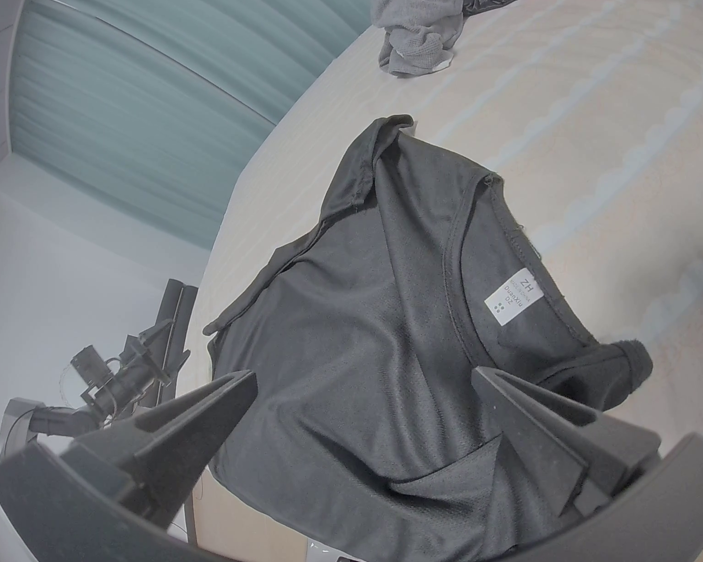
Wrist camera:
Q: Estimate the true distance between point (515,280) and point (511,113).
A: Around 15.2 centimetres.
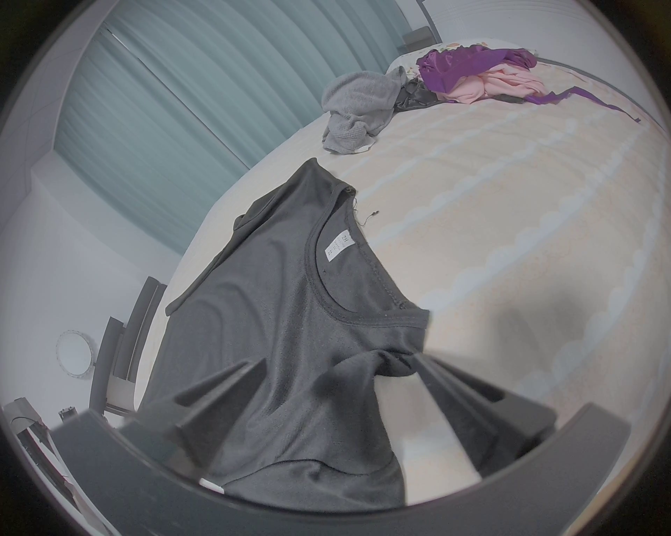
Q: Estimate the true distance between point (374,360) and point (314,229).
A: Around 15.9 centimetres.
